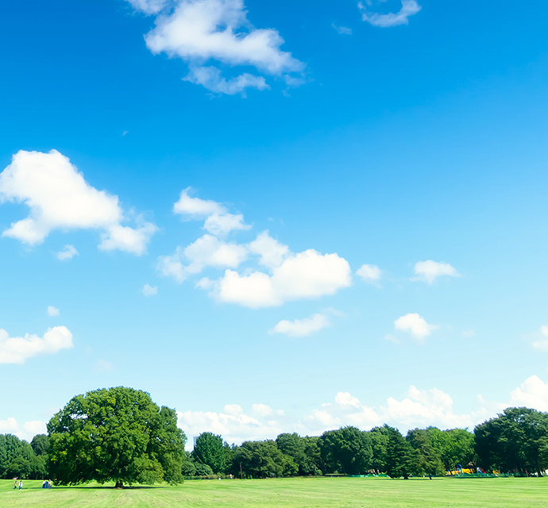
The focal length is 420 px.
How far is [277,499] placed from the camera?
38312mm

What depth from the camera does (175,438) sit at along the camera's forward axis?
71.1 meters

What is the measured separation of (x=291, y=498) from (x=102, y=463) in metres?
35.7

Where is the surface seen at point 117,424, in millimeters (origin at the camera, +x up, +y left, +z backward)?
(-26786, 24538, -65375)

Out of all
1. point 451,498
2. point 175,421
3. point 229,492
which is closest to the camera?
point 451,498

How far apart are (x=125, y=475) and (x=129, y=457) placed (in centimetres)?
381

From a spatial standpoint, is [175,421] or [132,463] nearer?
[132,463]

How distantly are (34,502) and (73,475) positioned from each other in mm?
31135

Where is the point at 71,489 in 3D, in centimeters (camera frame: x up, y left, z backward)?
(-3554, 3050, -6275)

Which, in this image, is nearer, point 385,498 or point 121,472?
point 385,498

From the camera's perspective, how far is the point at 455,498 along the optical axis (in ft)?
122

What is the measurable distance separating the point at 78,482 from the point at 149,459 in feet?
36.0

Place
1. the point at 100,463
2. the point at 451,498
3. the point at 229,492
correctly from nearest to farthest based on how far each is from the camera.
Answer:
the point at 451,498, the point at 229,492, the point at 100,463

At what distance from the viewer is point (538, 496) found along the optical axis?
37.8 m

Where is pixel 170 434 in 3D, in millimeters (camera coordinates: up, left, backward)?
(-30772, 17652, -70812)

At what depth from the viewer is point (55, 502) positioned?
35875 mm

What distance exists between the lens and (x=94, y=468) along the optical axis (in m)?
63.2

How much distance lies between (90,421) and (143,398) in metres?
8.90

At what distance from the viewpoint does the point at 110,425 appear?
6481cm

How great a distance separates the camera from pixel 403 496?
4019 cm

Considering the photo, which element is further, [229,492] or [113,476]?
[113,476]

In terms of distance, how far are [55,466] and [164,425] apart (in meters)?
17.8

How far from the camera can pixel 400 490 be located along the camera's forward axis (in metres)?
51.8
